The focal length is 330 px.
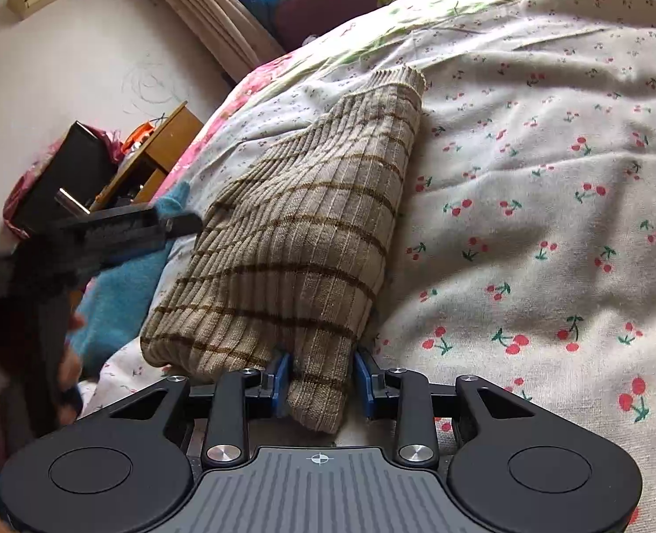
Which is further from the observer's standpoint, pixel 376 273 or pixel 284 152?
pixel 284 152

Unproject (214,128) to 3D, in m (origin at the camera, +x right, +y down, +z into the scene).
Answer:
(-0.366, -0.454, 0.962)

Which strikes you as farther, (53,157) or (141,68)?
(141,68)

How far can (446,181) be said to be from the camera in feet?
0.65

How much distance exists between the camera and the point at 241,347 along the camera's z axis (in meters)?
0.17

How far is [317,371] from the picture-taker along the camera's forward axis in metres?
0.14

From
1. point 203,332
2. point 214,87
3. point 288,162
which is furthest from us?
point 214,87

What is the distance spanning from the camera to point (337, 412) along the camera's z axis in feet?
0.45

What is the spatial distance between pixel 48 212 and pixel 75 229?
1.62 metres

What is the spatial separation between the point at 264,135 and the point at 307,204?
1.121ft

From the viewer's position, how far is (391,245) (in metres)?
0.20

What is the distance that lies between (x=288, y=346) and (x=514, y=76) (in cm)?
28.2

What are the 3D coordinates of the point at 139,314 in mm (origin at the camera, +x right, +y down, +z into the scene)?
(-246, 60, 375)

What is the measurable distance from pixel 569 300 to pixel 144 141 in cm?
168.9

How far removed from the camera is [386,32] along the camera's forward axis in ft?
1.62

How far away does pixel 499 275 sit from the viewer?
5.78 inches

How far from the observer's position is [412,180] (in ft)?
0.70

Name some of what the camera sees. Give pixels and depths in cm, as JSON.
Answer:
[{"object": "teal cloth", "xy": [118, 291], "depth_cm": 36.9}, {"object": "cherry-print sheet", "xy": [540, 194], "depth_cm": 14.6}]
